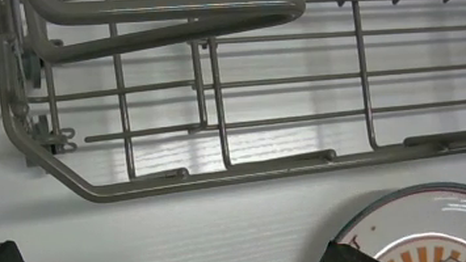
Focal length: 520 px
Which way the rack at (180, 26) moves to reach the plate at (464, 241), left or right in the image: right.
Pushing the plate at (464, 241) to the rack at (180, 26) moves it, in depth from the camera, closer
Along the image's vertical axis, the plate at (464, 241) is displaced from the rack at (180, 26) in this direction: down.
